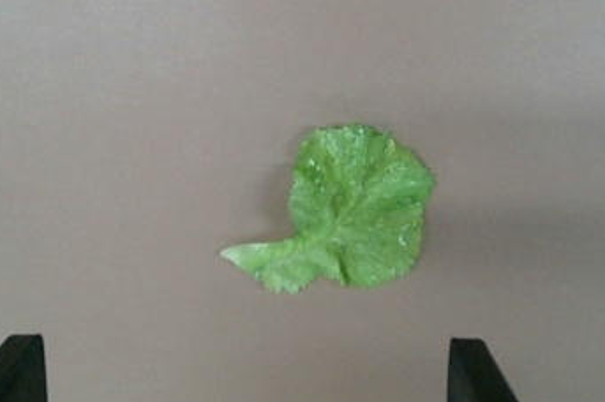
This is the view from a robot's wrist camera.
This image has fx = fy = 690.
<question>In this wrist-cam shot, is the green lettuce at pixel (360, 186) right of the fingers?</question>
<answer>yes</answer>
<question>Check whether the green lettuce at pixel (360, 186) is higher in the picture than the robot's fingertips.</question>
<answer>yes</answer>
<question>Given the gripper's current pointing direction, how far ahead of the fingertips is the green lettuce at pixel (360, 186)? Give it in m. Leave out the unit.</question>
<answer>0.363</answer>
